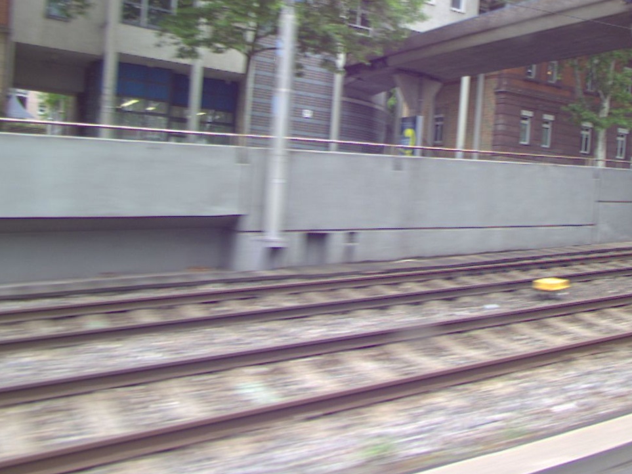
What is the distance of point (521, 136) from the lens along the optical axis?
37.6 meters

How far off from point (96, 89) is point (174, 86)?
3.61 m

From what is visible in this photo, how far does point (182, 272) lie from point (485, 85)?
96.6ft

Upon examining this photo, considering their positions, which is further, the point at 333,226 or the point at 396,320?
the point at 333,226

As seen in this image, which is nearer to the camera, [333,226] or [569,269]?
[569,269]

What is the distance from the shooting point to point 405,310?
9148 mm

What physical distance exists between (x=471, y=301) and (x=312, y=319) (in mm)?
2625

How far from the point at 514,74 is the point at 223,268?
29037 mm

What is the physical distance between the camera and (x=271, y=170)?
38.5 feet

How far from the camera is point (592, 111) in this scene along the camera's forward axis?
1284 inches

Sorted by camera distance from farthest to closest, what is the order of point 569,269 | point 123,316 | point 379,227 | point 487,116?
point 487,116 → point 379,227 → point 569,269 → point 123,316

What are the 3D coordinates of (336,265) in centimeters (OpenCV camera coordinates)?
(39, 51, 1227)

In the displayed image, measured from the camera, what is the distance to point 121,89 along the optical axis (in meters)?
29.4

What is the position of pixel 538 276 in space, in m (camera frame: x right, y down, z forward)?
(3.89, 0.66, 11.09)

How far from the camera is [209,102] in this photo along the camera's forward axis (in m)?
31.7

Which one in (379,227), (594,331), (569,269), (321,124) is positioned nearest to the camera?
(594,331)

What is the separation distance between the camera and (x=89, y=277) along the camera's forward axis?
37.4 feet

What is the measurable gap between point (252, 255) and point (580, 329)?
6023 mm

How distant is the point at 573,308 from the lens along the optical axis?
357 inches

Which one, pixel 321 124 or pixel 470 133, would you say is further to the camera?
pixel 470 133

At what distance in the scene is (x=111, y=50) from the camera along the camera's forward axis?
1047 inches

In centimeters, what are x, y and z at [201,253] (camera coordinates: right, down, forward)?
(-213, 28, 1246)

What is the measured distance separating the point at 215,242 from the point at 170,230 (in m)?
0.90
